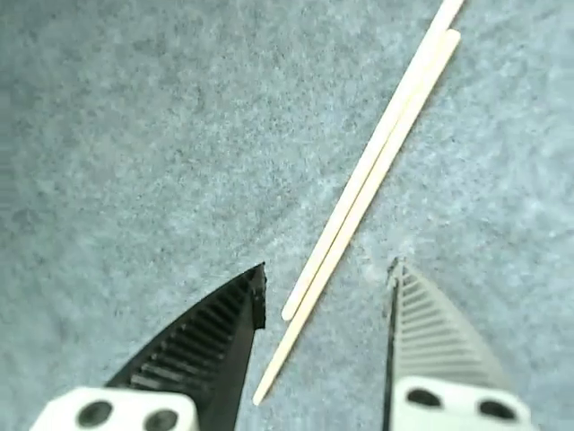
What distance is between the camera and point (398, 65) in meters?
0.146

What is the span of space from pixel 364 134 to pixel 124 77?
0.310 feet

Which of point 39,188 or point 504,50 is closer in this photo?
point 504,50

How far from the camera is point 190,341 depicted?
9.6 cm

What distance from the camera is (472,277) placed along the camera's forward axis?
0.178 metres

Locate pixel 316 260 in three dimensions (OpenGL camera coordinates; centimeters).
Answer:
(1.3, -2.0, -18.0)

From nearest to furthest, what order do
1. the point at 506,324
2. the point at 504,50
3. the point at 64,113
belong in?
the point at 504,50
the point at 64,113
the point at 506,324

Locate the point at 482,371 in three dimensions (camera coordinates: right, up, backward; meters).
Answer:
(0.040, -0.032, -0.082)

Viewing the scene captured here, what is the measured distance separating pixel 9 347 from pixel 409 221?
0.707 feet

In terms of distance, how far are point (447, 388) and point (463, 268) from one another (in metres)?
0.111

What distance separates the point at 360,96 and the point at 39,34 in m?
0.122

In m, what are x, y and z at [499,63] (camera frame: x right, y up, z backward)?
(0.074, 0.053, -0.142)

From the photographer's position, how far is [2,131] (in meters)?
0.167

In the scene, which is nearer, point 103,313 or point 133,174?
point 133,174

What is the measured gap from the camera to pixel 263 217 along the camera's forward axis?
0.174m

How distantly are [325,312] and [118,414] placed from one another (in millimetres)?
130

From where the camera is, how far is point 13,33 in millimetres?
151

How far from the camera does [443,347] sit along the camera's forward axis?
90 millimetres

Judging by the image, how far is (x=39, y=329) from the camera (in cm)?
20.9

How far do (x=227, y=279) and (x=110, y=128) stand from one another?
82 mm

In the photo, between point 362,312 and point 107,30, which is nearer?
point 107,30

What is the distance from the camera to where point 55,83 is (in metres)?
0.158

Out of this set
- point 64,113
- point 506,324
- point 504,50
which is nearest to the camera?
point 504,50
